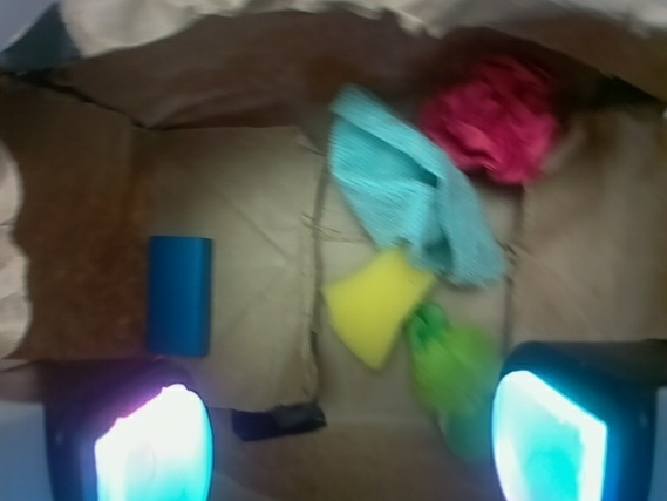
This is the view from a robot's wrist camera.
the surface at (181, 298) vs the surface at (45, 28), which is further away Answer: The surface at (181, 298).
What is the depth value of the surface at (307, 83)? Answer: 7.9 inches.
Quick one: depth of the surface at (54, 156)? Answer: 5.8 inches.
